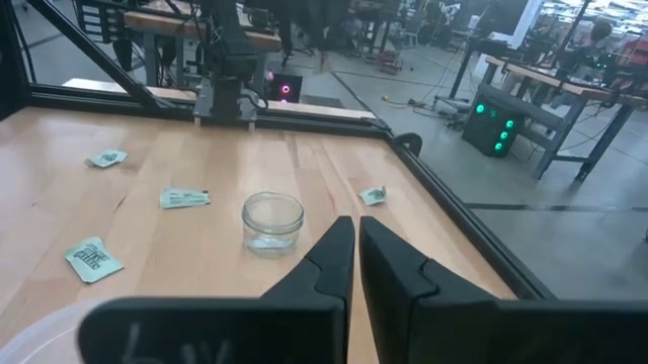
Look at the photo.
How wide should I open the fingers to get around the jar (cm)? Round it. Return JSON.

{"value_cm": 7}

